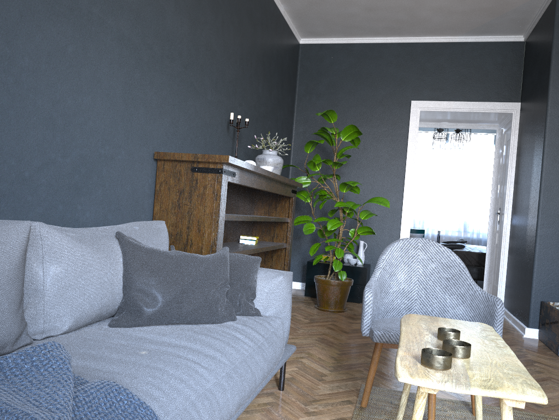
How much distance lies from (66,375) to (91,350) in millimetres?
415

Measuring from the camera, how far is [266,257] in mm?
4479

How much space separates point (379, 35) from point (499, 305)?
4.16 meters

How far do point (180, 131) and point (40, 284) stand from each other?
66.2 inches

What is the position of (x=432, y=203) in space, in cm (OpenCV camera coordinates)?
(310, -28, 981)

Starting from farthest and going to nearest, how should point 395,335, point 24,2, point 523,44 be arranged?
point 523,44 → point 395,335 → point 24,2

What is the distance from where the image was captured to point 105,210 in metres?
2.36

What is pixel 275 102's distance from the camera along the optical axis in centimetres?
508

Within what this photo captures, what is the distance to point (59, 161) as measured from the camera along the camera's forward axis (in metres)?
2.03

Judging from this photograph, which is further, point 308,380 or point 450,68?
point 450,68

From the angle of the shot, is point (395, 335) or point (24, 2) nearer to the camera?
point (24, 2)

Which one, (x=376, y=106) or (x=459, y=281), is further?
(x=376, y=106)

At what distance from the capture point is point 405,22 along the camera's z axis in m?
5.11

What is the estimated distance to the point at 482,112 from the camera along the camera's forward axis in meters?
5.33

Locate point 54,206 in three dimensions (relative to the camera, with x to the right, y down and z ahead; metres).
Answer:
(-0.94, -0.04, 2.02)

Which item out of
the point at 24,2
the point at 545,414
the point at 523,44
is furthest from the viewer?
the point at 523,44

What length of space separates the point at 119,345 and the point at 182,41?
6.83 feet

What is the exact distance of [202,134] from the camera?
338cm

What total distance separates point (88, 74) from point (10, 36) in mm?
439

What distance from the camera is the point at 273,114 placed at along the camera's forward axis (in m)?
5.02

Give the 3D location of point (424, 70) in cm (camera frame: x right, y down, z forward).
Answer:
(164, -167, 549)

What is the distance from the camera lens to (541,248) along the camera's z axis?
4.13 metres

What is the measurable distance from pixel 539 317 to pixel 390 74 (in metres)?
3.05
